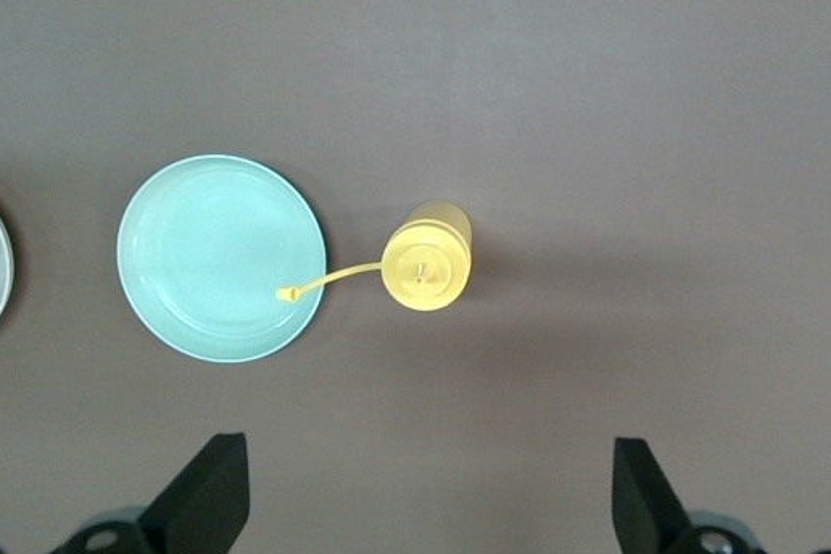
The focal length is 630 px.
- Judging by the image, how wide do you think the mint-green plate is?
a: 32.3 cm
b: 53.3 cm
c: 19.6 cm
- c
